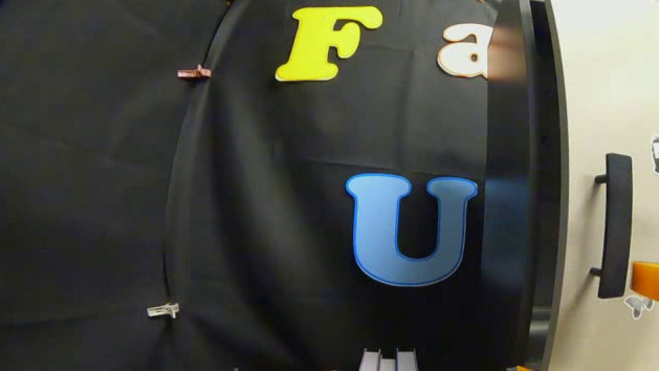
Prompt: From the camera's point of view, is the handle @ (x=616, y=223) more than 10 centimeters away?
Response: yep

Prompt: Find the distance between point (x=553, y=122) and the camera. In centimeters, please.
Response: approx. 31.0 centimeters

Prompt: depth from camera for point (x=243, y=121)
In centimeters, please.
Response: approx. 89.8 centimeters

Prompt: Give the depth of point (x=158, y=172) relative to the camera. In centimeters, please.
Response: approx. 80.8 centimeters

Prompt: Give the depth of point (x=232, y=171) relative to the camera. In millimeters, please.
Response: approx. 880 millimeters

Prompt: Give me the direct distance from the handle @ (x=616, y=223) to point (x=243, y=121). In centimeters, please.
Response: approx. 87.9 centimeters

